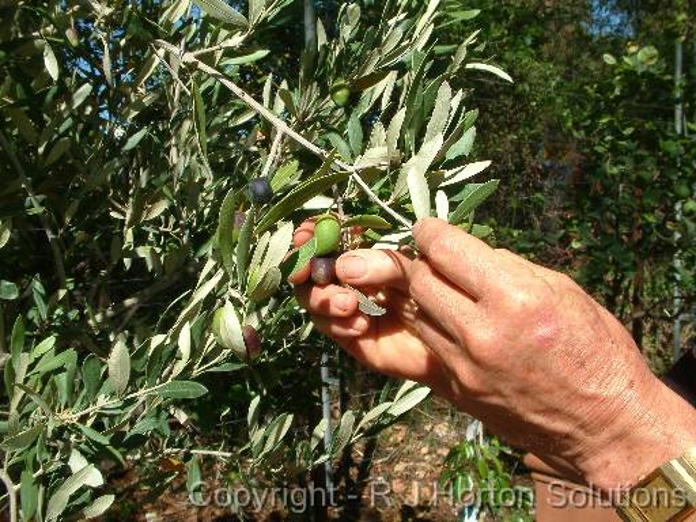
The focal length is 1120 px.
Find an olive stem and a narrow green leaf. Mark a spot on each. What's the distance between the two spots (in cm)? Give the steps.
Olive stem: at (284, 129), depth ≈ 58.4 cm
Narrow green leaf: at (299, 199), depth ≈ 55.2 cm
Gap in the image plane ≈ 3.9 cm
Depth gap = 58.4 - 55.2 = 3.2 cm
Straight-line distance = √(gap in the image plane² + depth gap²) = √(3.9² + 3.2²) = 5.0 cm
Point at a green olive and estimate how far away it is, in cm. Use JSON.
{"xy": [326, 234], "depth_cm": 57.9}
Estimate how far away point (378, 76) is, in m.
0.706
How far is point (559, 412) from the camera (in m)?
0.625
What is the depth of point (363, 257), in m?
0.594
